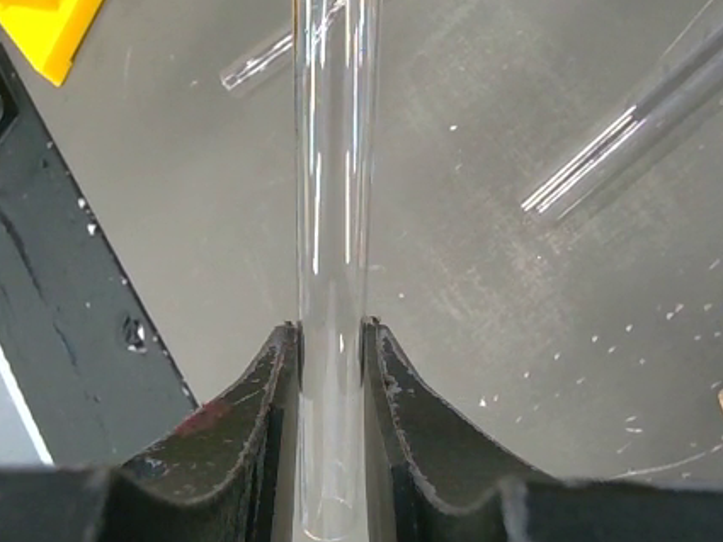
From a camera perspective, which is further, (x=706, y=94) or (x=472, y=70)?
(x=472, y=70)

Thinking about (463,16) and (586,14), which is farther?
(463,16)

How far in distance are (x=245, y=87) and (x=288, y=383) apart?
236 millimetres

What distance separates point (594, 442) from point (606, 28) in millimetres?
152

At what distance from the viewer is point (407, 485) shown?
6.9 cm

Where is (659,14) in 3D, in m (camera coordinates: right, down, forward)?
(0.104, -0.090, 0.229)

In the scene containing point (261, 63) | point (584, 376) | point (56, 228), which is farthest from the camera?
point (56, 228)

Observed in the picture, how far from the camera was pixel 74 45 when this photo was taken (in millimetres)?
366

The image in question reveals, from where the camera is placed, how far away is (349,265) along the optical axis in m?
0.127

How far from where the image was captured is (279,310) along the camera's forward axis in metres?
0.316

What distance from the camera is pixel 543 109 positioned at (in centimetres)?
25.1

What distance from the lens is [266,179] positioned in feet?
1.034

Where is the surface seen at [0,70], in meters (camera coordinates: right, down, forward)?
(-0.226, -0.126, 0.406)

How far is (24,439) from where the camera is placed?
411mm

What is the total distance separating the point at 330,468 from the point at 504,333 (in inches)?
5.59

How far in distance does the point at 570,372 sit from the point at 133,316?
0.230m

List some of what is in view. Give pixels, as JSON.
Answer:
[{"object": "clear glass test tube", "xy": [332, 160]}]

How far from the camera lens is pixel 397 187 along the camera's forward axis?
0.283m
